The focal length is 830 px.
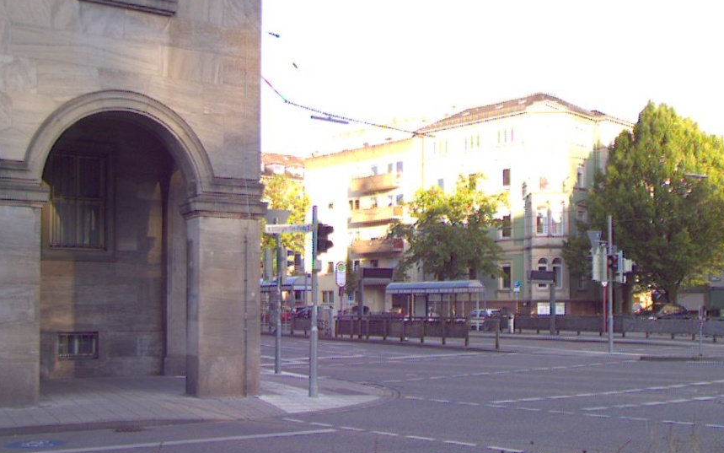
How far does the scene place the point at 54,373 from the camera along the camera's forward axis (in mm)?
16307

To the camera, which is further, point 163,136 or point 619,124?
point 619,124

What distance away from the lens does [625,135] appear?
5993cm

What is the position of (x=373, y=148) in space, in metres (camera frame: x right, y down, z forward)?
(1.06, -6.80, 76.39)

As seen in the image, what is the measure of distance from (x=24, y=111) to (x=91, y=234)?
4494mm

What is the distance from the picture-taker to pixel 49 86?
13577 mm

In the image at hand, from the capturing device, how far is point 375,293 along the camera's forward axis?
76.1 meters

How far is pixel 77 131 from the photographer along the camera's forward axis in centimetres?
1716

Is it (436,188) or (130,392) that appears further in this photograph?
(436,188)

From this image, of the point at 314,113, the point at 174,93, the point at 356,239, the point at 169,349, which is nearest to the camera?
the point at 174,93

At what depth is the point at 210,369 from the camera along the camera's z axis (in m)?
14.7

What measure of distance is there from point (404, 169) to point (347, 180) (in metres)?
5.81

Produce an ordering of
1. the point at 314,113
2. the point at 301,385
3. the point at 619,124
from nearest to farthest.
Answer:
the point at 301,385 < the point at 314,113 < the point at 619,124

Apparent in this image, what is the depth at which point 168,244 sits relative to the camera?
1780 cm

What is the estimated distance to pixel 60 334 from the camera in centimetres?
1691

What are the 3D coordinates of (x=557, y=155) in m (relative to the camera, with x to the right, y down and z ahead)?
(15.08, -5.20, 65.05)

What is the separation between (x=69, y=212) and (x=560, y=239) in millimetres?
48358

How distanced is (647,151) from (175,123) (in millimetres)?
48077

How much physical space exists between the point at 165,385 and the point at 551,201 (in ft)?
175

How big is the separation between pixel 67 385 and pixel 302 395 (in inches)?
168

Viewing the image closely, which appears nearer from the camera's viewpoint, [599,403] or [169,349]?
[599,403]

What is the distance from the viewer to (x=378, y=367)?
21.8 metres

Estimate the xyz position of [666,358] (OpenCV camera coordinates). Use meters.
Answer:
(8.25, 3.47, 22.57)
